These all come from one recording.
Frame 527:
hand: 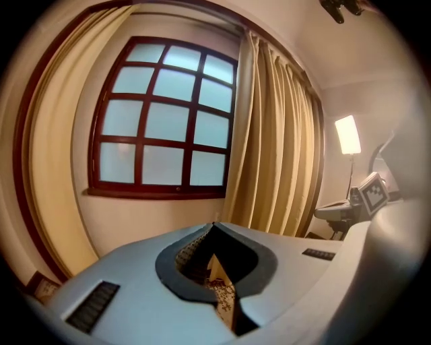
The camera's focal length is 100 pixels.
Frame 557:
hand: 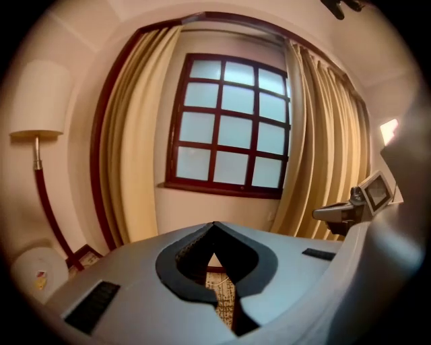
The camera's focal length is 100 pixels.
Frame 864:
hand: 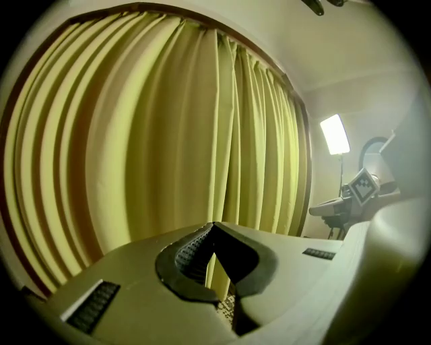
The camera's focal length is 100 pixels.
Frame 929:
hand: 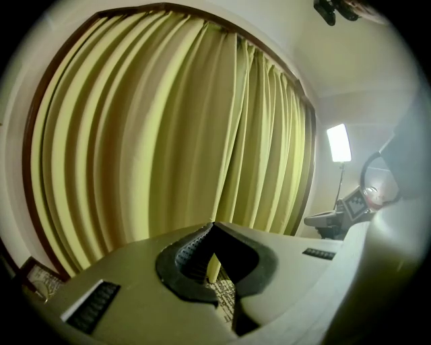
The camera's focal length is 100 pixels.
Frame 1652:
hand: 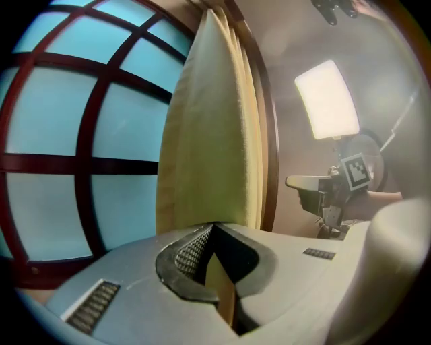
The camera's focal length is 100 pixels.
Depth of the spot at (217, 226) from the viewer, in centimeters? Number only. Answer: 9.4
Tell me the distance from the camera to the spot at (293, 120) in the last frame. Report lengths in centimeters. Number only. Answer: 50.5
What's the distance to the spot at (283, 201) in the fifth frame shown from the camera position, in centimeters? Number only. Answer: 54.4
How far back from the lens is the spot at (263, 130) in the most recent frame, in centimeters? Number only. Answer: 55.2
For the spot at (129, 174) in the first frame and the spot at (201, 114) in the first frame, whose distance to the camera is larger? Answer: spot at (201, 114) in the first frame
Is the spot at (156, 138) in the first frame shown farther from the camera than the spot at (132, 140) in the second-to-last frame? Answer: yes
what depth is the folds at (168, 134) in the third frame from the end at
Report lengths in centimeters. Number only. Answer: 38.5
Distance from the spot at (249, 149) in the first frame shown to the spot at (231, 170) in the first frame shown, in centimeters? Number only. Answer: 16.0
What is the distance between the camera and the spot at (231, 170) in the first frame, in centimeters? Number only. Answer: 56.0
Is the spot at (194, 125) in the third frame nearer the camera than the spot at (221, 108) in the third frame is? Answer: yes
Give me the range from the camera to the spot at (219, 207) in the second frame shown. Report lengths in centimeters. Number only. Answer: 71.3
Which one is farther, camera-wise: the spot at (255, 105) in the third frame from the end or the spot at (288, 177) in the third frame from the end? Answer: spot at (288, 177) in the third frame from the end
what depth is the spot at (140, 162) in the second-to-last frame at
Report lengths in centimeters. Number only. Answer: 39.0
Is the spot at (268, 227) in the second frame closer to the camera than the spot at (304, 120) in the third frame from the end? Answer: yes
